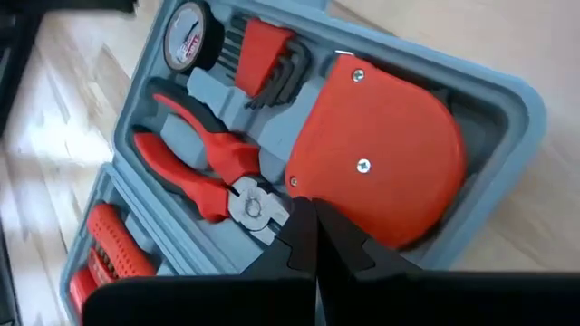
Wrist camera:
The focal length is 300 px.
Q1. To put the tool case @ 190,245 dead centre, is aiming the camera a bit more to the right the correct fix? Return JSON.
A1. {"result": "no"}

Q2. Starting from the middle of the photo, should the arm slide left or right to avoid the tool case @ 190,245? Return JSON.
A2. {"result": "right"}

